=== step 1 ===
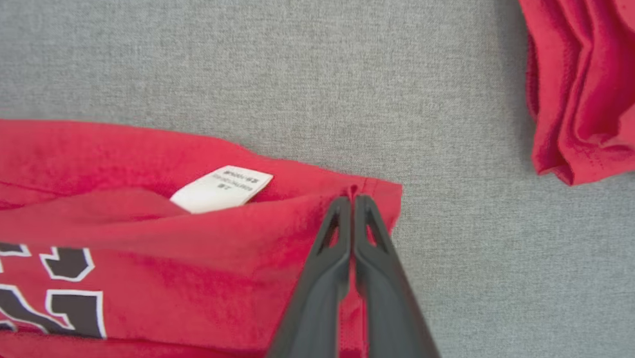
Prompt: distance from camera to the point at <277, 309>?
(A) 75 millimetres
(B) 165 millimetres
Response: B

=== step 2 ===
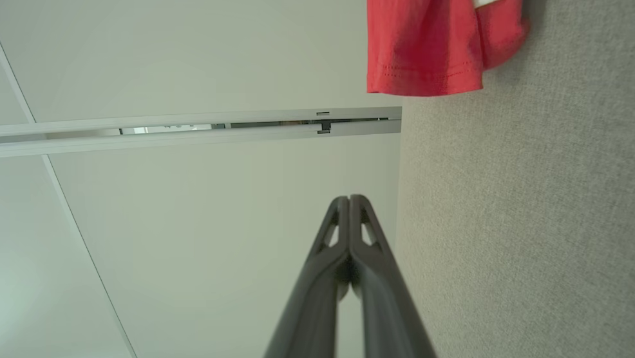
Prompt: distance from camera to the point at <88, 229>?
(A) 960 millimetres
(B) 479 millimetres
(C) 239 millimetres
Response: A

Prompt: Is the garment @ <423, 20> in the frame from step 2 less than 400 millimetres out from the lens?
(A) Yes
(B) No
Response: A

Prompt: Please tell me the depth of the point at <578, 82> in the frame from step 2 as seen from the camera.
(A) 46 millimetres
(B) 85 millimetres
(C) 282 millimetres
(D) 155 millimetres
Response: D

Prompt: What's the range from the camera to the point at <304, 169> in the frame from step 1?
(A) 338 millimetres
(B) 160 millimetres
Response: B

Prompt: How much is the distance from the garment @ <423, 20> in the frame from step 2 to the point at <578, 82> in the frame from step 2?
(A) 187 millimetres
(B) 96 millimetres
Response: B

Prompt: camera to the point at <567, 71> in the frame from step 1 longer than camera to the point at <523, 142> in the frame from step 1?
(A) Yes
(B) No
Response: B

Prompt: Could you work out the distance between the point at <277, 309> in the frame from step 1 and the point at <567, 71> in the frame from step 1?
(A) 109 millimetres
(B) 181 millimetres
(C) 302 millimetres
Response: B

